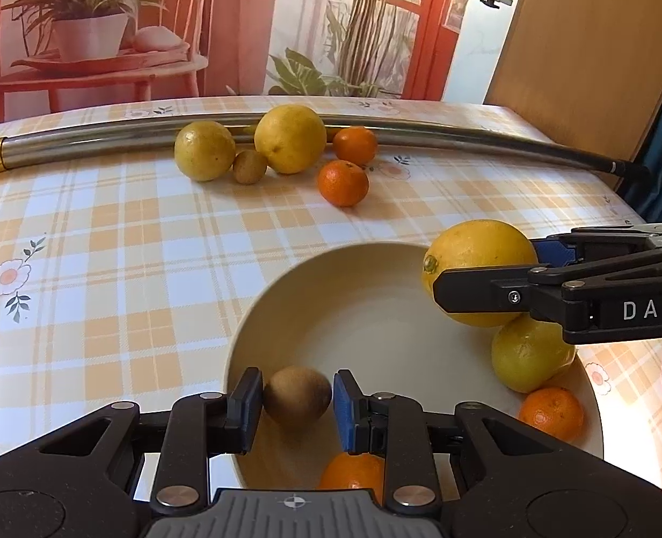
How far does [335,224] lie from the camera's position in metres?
0.286

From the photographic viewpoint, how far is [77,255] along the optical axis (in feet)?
0.704

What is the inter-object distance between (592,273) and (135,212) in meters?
0.267

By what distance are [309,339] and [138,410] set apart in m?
0.116

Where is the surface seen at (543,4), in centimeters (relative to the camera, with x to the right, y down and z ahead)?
(38.3, -46.2, 51.6)

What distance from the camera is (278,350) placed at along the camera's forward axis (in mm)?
184

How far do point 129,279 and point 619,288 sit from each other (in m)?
0.234

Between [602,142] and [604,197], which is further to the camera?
[602,142]

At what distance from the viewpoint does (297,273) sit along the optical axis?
20.3 cm

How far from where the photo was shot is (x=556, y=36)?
21.16 inches

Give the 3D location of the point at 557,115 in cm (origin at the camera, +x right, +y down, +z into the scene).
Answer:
(41.9, -28.2, 61.5)

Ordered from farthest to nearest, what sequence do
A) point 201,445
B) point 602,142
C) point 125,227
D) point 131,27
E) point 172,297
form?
point 602,142, point 131,27, point 125,227, point 172,297, point 201,445

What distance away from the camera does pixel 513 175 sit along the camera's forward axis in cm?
41.8

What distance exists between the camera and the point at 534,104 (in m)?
0.632

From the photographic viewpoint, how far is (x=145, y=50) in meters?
0.580

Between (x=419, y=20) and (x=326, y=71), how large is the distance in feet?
0.722

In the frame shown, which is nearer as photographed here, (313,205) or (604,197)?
(313,205)

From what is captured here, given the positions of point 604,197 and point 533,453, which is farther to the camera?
point 604,197

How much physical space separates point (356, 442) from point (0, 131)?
465 mm

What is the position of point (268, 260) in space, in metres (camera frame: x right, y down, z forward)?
(-0.038, -0.005, 0.245)

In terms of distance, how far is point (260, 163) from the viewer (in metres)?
0.290

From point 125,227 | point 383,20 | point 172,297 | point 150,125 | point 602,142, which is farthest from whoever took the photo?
point 383,20

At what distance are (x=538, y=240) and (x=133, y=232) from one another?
0.247 m
